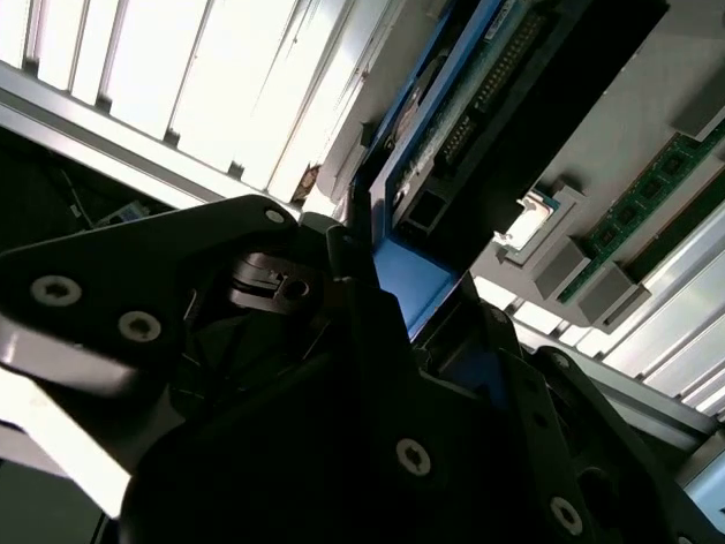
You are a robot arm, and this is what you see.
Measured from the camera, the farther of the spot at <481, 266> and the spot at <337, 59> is the spot at <481, 266>.
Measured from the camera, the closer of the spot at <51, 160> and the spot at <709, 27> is the spot at <709, 27>.
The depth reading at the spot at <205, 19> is 225 millimeters.
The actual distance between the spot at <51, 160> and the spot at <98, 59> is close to 1104 millimeters.
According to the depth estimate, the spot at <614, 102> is 232 millimeters from the camera.
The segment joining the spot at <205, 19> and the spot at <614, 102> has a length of 212 millimeters.
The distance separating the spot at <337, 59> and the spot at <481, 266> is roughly 145 millimeters.
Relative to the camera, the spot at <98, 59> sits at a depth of 236 millimeters.
